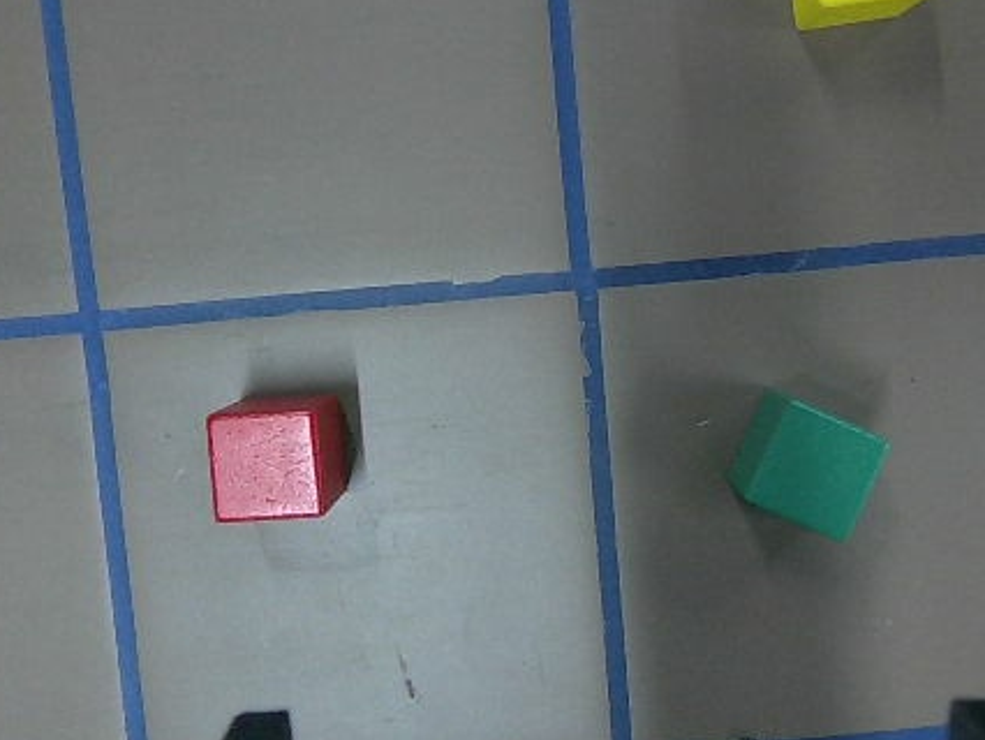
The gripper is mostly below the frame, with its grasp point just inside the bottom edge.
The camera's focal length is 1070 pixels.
**Question:** Does the direction the gripper faces take it within 2 inches of the red block?
**Answer:** no

**Question:** what's the forward distance to the red block from the fingertips along the gripper's pointing direction
A rough figure will do. Spell it out.
**Answer:** twelve inches

